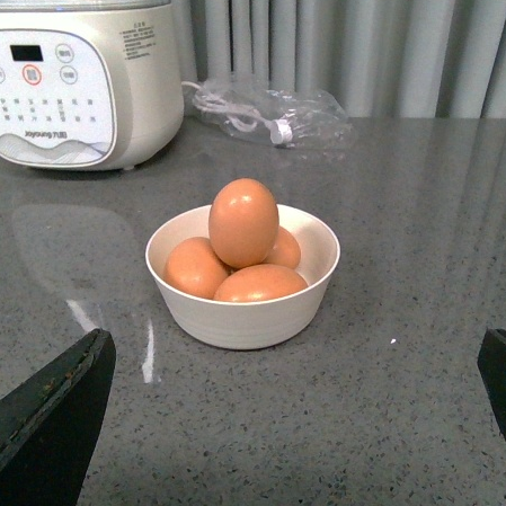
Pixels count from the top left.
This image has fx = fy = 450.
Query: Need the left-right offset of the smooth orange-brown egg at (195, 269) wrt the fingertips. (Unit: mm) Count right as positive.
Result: -43
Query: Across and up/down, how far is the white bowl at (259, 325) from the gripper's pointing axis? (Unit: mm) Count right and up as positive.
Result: (-5, -92)
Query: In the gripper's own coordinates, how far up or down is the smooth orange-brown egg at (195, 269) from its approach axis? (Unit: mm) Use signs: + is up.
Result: -81
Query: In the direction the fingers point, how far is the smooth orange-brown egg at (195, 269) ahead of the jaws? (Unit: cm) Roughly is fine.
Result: 15
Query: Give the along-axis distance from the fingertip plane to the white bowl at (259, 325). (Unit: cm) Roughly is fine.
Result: 11
